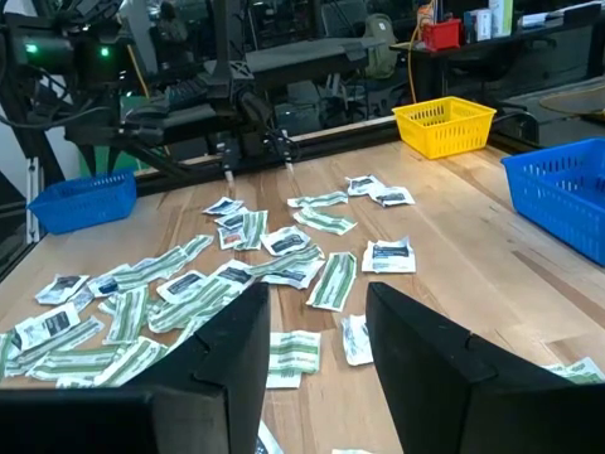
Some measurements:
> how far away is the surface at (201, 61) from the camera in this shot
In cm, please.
64.2
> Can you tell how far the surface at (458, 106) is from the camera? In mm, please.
706
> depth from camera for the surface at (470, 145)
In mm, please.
631
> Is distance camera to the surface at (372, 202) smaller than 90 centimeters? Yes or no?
yes
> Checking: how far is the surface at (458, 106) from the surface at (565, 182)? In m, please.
0.304
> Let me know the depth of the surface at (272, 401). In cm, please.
27.6
